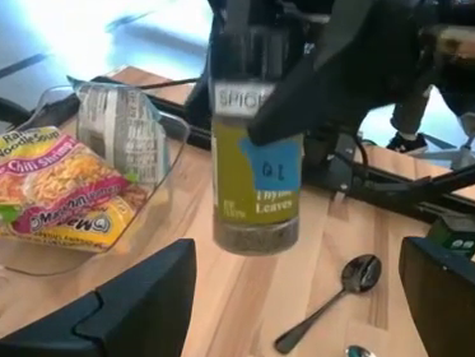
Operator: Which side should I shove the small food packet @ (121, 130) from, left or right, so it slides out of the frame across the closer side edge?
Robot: Right
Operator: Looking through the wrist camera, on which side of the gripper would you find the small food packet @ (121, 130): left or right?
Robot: Left
